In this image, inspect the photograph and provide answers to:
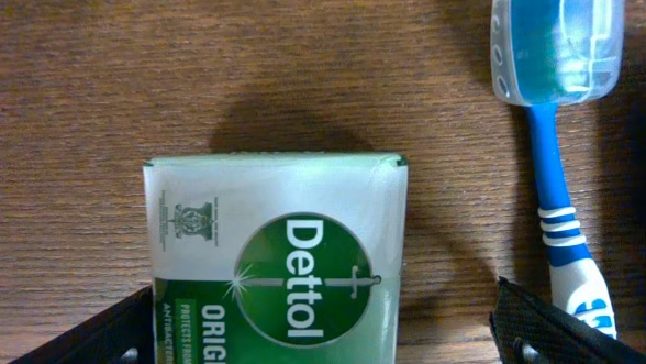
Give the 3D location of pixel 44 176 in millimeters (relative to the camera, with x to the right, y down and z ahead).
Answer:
(-83, -2, 108)

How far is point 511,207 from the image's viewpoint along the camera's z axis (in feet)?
0.315

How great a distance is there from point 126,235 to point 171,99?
0.140ft

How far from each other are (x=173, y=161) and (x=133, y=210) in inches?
1.76

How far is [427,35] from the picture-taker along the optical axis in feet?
0.308

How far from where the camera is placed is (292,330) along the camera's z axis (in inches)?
2.88

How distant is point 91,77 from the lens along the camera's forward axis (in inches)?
4.08

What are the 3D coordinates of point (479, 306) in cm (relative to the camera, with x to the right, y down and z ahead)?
(4.4, 3.5, 9.9)

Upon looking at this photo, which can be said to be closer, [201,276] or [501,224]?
[201,276]

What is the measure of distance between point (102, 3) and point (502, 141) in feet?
0.387

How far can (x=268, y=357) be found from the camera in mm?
74

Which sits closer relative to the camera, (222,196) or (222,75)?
(222,196)

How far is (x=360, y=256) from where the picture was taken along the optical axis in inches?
2.80

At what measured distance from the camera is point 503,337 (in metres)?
0.090

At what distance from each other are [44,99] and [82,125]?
14mm

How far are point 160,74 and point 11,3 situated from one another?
4.8cm

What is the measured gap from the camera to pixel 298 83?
9.8cm

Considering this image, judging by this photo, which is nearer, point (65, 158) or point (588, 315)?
point (588, 315)

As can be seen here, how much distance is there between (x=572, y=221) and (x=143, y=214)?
0.382 ft

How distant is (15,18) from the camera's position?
10.4 centimetres

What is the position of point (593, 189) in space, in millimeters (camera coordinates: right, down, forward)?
(73, 2, 93)
